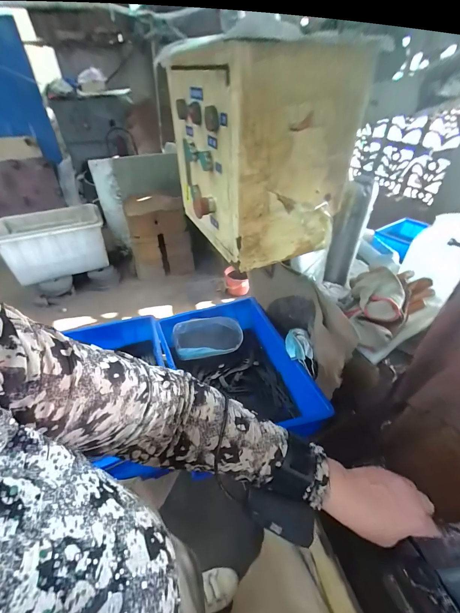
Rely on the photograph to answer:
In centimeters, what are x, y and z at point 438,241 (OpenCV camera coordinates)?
(45.8, -14.2, 60.7)

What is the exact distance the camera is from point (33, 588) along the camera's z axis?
0.12 metres

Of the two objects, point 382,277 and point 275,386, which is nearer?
point 382,277

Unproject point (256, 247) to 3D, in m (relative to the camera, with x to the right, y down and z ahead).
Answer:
(0.045, -0.100, 0.467)

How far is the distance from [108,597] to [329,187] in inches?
20.63

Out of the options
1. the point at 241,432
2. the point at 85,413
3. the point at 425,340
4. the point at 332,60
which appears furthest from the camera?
the point at 425,340

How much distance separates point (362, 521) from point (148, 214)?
200.6 cm

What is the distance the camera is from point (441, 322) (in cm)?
45.7

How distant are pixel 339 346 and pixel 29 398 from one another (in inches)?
17.79

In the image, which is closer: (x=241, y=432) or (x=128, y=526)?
(x=128, y=526)

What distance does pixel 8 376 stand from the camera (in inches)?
6.00

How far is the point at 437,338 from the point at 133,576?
513mm

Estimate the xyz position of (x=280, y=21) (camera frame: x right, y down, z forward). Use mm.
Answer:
(67, -382, 370)

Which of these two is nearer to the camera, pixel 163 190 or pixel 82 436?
pixel 82 436

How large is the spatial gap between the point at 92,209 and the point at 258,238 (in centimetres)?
203.4

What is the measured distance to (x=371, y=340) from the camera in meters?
0.50

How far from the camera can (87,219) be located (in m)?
1.99

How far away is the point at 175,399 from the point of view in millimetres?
271

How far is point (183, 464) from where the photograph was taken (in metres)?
0.30

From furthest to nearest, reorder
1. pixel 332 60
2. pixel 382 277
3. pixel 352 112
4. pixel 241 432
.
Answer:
1. pixel 382 277
2. pixel 352 112
3. pixel 332 60
4. pixel 241 432

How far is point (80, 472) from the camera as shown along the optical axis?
17.9cm

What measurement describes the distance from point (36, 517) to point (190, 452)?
0.16 m

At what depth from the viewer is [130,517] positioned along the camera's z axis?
17.9 centimetres
